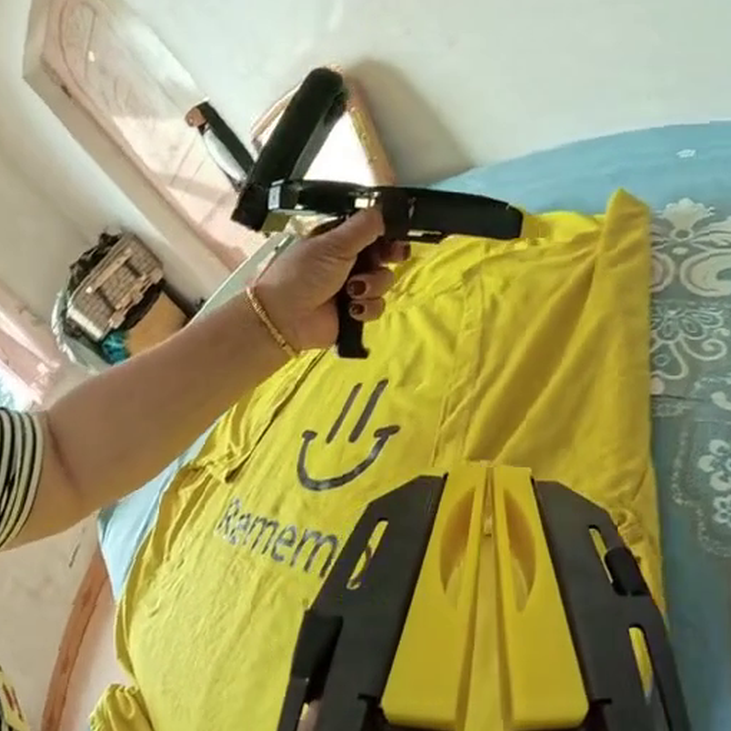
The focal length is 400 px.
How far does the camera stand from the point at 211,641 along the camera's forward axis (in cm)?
32.0

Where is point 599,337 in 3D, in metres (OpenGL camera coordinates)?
(0.166, 0.028, -0.261)

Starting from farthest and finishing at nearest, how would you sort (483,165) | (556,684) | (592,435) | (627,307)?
(483,165)
(627,307)
(592,435)
(556,684)

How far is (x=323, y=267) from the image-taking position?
0.27m

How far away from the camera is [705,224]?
289mm

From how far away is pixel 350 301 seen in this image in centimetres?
29.8

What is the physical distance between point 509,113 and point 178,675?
3.167ft

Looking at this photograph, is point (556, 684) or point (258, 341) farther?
point (258, 341)

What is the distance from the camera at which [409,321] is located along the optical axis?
1.551 ft

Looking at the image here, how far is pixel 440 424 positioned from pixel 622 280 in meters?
0.20

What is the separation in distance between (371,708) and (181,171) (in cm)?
200.1

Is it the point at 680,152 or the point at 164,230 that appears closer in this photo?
the point at 680,152

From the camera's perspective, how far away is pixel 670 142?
43.8cm

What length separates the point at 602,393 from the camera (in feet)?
0.75

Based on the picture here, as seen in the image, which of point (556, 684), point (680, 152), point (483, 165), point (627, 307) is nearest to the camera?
point (556, 684)

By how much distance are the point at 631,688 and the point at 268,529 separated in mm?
380

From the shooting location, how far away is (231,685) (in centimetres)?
26.5

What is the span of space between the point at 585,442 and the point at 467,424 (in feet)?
0.33

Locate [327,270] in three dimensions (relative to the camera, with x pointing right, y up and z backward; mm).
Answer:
(-26, 62, -270)

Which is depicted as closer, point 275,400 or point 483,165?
point 275,400

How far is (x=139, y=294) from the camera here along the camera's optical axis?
217.8cm

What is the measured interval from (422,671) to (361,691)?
1.1 centimetres

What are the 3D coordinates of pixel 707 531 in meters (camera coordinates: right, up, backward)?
(0.166, -0.073, -0.135)
